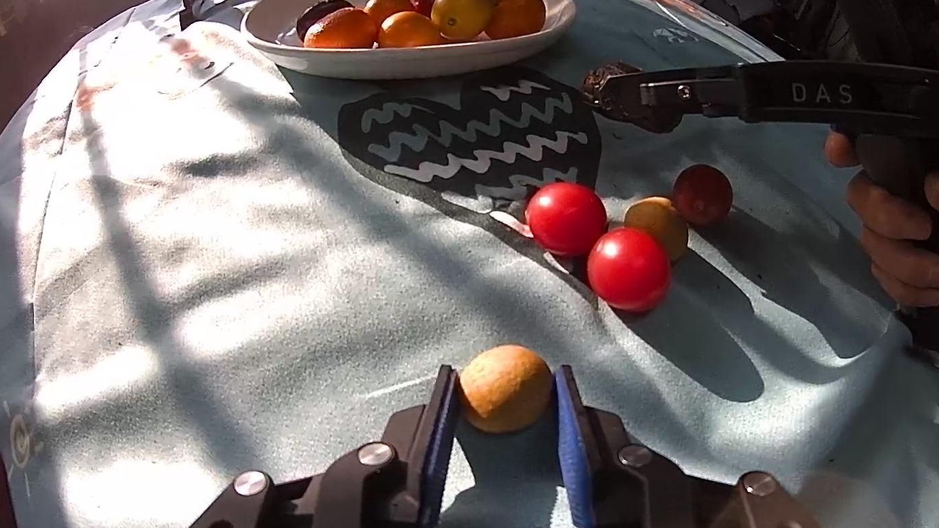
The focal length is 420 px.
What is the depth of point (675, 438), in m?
0.125
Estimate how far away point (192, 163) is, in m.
0.172
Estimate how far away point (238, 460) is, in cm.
10.1
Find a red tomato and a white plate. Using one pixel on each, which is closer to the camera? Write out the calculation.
Red tomato: at (625, 266), depth ≈ 13.9 cm
White plate: at (270, 20), depth ≈ 24.9 cm
Comparison: 13.9 < 24.9
Answer: red tomato
